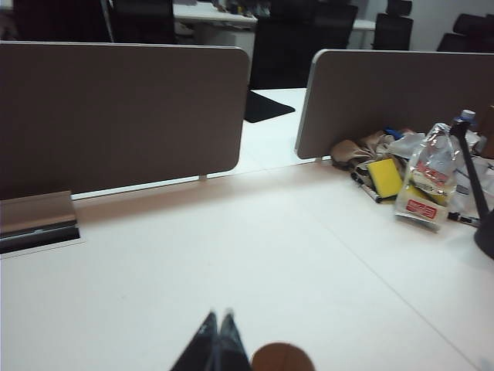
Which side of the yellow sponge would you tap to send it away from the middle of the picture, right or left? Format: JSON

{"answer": "left"}

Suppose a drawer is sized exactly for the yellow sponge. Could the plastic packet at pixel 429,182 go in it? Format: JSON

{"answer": "no"}

